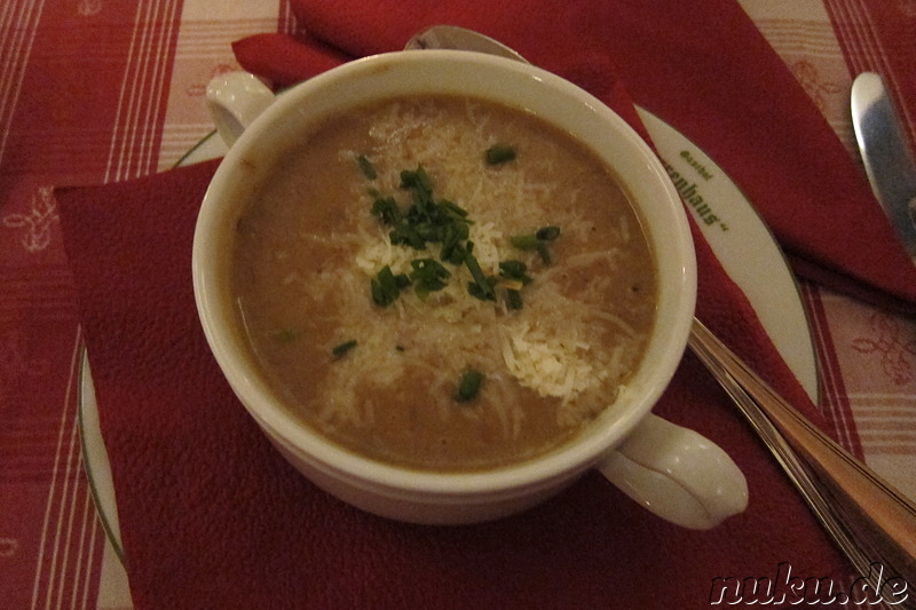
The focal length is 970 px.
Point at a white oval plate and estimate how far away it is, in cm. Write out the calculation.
Pixel: (715, 223)
Edge pixels: (79, 418), (772, 240)
Span in pixels = sqrt((772 - 79)^2 + (418 - 240)^2) = 715 px
Physical span: about 19.9 cm
Depth = focal length * physical span / span in pixels = 970 * 19.9 / 715 = 27.0 cm
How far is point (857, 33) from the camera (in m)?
0.358
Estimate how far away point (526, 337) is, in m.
0.219
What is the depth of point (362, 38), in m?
0.307
